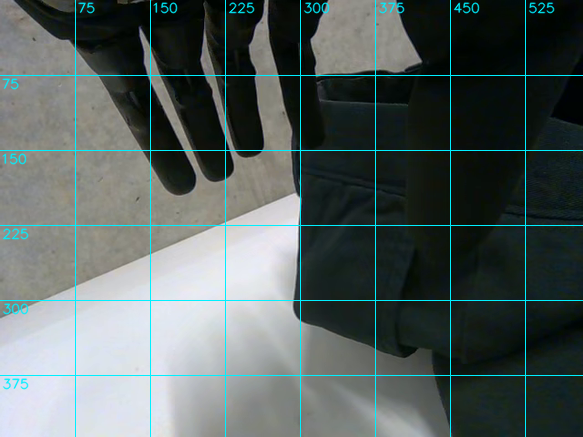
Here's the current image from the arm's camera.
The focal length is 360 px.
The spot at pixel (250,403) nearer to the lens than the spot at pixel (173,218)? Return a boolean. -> True
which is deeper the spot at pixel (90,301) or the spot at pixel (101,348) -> spot at pixel (90,301)
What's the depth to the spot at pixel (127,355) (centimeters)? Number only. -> 38.6
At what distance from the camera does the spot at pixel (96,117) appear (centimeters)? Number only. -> 58.1
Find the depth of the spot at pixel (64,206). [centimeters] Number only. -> 58.5
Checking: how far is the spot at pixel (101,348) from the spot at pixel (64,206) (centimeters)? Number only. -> 28.9
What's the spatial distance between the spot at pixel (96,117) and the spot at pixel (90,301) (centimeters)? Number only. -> 29.5
